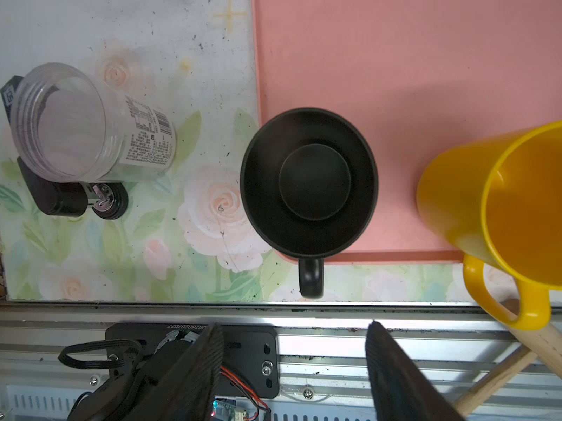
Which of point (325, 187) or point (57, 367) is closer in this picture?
point (325, 187)

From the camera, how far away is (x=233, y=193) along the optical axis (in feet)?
0.817

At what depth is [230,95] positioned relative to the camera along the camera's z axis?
0.241 meters

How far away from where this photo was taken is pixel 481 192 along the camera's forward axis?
116 millimetres

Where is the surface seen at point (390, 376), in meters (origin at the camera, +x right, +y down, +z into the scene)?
(0.035, 0.049, 0.074)

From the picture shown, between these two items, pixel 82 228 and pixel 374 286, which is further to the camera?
pixel 82 228

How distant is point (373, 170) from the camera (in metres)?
0.136

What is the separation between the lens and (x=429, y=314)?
0.731 feet

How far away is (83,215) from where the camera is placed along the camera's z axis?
283mm

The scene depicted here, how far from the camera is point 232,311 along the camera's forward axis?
0.262 metres

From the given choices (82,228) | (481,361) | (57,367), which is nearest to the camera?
(481,361)

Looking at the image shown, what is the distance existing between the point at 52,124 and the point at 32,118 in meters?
0.013

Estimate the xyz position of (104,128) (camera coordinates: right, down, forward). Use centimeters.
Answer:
(-12.7, -5.5, 17.8)

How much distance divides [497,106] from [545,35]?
0.064 meters

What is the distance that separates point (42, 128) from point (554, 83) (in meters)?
0.411

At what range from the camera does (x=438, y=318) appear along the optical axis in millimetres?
220

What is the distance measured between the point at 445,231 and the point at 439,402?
5.25 inches

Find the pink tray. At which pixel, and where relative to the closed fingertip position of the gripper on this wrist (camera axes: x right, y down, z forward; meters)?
[458, 66], offset (0.151, -0.167, 0.099)
